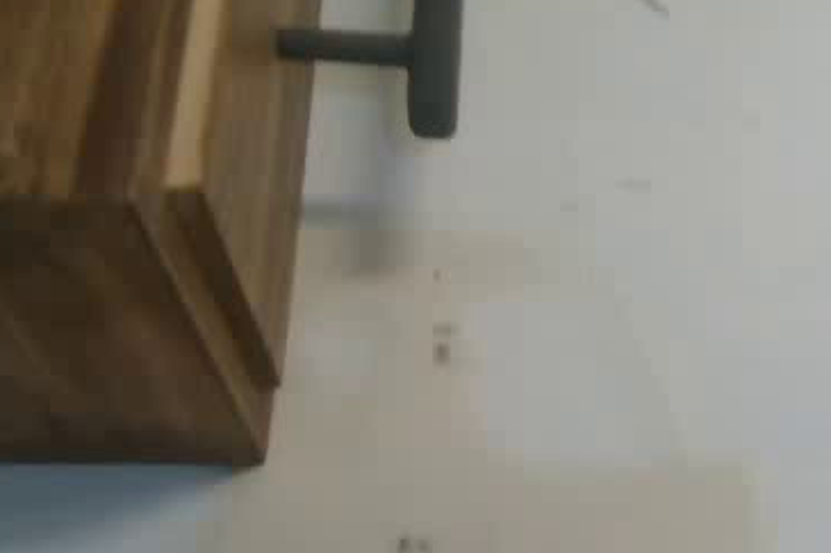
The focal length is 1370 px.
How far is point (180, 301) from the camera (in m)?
0.352
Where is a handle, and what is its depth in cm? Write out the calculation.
Position in the image: (426, 51)
Endpoints: (281, 30), (460, 39)
Apparent size = sqrt((460 - 281)^2 + (39 - 30)^2) = 179 px
Actual size ≈ 5.5 cm
Depth = focal length * actual size / apparent size = 1370 * 5.5 / 179 = 42.1 cm
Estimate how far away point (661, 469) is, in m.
0.443
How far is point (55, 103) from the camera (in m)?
0.326
